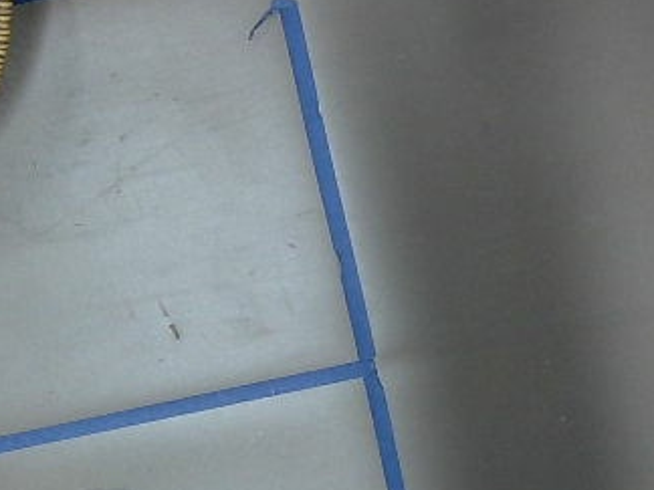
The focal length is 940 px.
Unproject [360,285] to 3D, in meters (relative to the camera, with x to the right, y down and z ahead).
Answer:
(0.018, 0.022, 0.503)

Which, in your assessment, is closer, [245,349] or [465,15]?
[465,15]

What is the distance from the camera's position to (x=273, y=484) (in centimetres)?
53.3

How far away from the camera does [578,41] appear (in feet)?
1.541

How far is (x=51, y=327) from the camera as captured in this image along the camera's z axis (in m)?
0.508

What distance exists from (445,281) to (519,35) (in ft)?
0.439

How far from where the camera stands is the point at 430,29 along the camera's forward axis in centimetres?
46.8

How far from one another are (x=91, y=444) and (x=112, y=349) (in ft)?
0.190

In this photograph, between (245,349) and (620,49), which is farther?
(245,349)

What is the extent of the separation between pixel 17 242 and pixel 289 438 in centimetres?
18.2

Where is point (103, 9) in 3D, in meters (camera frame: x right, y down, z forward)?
(-0.112, -0.118, 0.465)

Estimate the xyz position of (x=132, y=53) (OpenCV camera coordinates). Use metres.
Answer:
(-0.099, -0.097, 0.471)

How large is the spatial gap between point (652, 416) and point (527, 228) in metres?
0.130

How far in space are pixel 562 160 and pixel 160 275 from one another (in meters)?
0.220

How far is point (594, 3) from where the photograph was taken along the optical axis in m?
0.465

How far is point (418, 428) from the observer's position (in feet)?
1.718

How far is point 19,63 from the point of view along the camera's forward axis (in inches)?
18.57

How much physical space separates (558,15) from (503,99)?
4.9 centimetres

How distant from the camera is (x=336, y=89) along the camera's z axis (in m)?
0.476

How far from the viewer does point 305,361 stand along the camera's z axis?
1.685 ft
